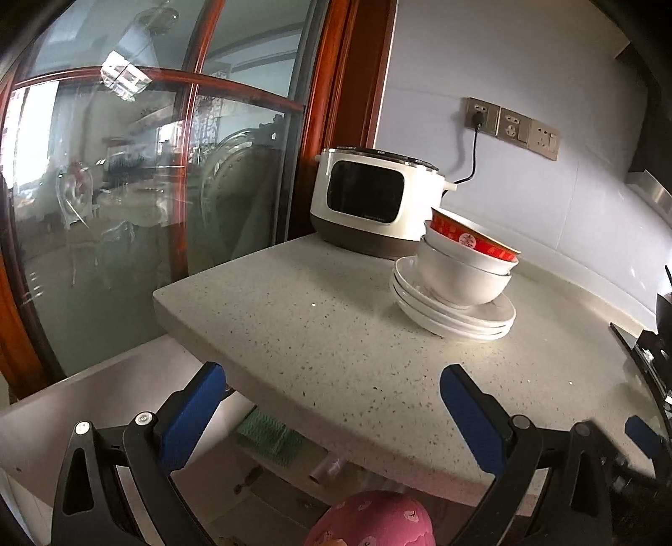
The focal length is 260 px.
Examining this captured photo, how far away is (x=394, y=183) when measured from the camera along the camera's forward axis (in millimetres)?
322

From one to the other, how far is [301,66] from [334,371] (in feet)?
2.00

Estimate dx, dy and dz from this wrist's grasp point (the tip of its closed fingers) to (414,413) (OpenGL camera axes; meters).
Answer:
(0.055, -0.051, -0.022)

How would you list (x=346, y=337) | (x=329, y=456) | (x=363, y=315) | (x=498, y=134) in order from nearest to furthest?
(x=346, y=337)
(x=363, y=315)
(x=329, y=456)
(x=498, y=134)

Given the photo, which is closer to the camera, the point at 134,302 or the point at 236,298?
the point at 236,298

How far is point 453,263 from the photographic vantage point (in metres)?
0.21

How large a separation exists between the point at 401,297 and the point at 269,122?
1.410ft

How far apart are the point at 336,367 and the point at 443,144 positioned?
0.57 m

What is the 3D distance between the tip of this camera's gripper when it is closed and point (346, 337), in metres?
0.09

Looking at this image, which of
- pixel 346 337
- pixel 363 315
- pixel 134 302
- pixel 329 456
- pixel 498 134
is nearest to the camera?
pixel 346 337

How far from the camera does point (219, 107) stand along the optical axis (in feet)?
1.00

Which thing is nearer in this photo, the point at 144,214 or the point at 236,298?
the point at 236,298

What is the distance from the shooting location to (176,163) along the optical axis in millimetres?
282

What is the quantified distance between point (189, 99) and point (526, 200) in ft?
2.24

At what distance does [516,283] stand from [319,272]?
0.41 metres

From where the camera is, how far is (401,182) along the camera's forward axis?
0.32 m

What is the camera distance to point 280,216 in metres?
0.58

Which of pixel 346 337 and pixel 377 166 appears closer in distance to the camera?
pixel 346 337

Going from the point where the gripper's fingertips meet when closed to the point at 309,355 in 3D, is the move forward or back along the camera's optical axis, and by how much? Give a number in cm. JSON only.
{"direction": "forward", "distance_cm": 5.7}

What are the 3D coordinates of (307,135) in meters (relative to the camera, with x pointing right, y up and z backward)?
(-0.055, 0.327, -0.492)

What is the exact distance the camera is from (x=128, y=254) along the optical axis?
265 mm

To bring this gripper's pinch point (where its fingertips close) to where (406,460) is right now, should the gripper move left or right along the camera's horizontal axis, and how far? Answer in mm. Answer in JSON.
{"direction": "right", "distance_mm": 44}

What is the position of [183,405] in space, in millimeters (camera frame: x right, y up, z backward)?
(-51, -41, -72)

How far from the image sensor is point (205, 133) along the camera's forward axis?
1.010 feet

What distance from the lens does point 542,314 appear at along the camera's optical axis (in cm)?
32.8

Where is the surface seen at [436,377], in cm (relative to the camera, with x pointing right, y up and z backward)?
(8.4, -7.4, -18.7)

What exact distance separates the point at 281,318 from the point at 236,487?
53.5 cm
